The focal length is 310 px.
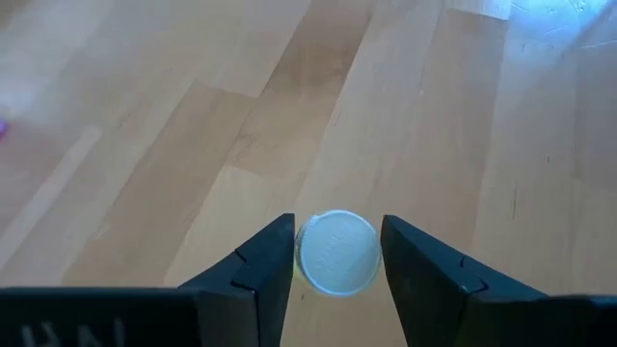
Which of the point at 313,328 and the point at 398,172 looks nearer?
the point at 313,328

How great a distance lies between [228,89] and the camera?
205 mm

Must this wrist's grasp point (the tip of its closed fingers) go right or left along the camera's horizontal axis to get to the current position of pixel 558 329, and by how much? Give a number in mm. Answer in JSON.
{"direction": "right", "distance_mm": 21}

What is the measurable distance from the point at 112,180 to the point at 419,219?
0.174m

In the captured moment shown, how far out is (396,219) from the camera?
100mm

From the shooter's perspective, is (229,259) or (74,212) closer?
(229,259)

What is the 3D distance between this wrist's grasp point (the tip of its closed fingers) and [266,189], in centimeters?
7.5

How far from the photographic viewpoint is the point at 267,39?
0.730 ft

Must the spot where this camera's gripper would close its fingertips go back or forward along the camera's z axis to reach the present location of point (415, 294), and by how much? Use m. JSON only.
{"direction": "back", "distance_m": 0.031}

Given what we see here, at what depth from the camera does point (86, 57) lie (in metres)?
0.221

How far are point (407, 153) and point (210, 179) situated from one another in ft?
0.374

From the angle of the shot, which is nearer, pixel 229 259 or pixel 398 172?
pixel 229 259

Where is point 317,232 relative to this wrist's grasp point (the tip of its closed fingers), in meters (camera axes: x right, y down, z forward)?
(-0.008, -0.001, -0.008)

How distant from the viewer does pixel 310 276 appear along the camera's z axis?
0.098m

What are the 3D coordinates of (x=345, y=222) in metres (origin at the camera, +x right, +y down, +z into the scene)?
(0.011, 0.015, 0.103)

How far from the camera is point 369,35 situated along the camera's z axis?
221mm

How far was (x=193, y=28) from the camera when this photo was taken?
23.0 cm

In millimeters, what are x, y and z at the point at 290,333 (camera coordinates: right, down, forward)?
(-10, 73, 144)

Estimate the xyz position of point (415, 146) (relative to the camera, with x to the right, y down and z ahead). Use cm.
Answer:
(6.1, -1.7, 18.2)

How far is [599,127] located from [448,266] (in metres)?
0.189

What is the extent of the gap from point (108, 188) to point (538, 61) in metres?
0.283

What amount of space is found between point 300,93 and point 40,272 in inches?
6.80

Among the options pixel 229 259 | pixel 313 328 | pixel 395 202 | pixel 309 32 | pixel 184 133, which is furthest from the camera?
pixel 309 32

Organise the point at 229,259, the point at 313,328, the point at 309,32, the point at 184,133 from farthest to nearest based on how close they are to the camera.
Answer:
the point at 309,32
the point at 184,133
the point at 313,328
the point at 229,259

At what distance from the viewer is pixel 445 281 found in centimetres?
6.5

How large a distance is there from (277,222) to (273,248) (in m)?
0.020

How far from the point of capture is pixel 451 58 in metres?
0.210
